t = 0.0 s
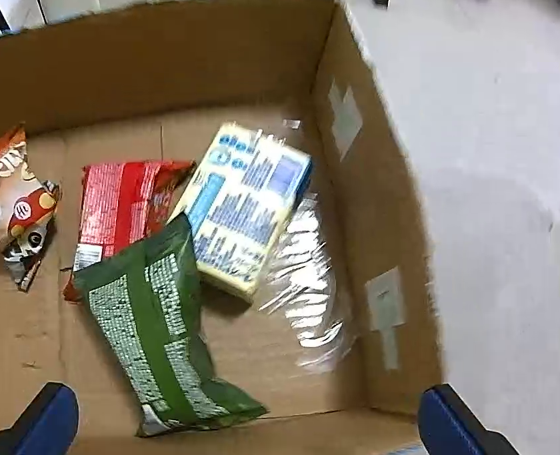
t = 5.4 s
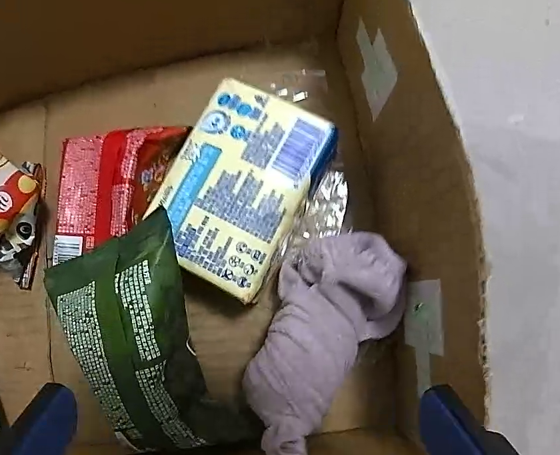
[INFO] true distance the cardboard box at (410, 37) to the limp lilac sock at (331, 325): 126 millimetres
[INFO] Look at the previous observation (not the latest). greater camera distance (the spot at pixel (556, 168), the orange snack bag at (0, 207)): the spot at pixel (556, 168)
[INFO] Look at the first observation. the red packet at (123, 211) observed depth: 249 millimetres
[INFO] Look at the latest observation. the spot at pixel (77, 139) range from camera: 213 millimetres
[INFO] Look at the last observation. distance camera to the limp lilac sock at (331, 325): 177 millimetres
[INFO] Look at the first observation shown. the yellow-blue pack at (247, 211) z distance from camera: 230 millimetres
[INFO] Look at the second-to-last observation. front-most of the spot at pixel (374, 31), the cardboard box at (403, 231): the cardboard box at (403, 231)
